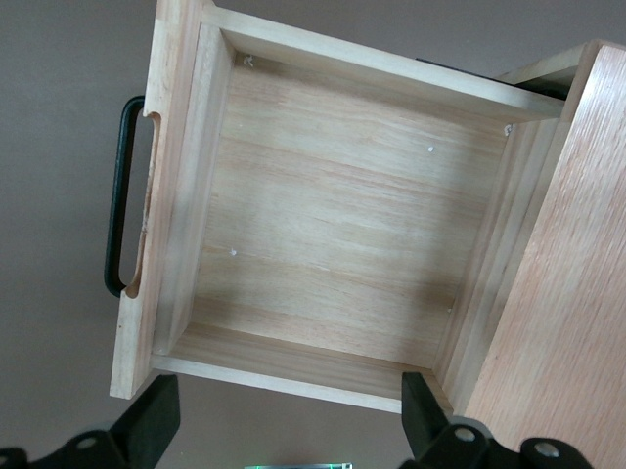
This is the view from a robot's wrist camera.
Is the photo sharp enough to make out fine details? Yes, it is mostly in focus, with soft, somewhat dim lighting.
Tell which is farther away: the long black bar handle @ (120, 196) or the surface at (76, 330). surface at (76, 330)
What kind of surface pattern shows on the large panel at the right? Fine streaky wood grain
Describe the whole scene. A light wooden drawer is pulled open from a wooden cabinet, seen from above, and it looks empty apart from a few small whitish specks. Its front has a black handle and a cut-out edge. Two black gripper fingers show at the bottom, against a plain grey surface.
